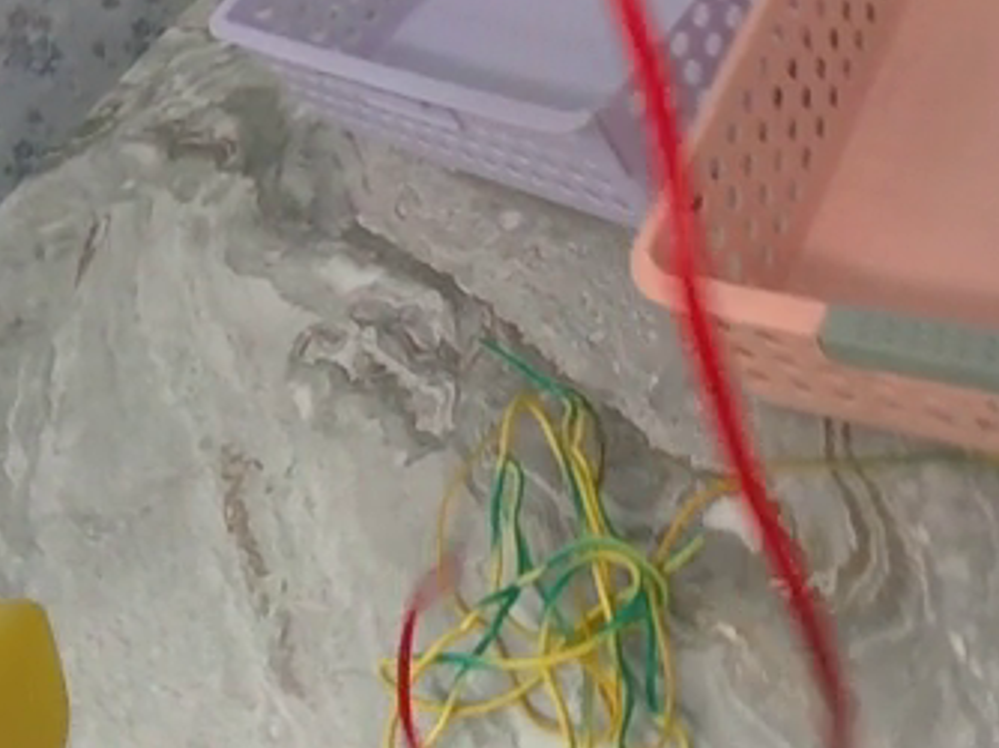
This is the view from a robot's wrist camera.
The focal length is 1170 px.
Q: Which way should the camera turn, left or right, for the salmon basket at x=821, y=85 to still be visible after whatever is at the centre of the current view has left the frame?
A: right
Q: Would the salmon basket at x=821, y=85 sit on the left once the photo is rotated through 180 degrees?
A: yes
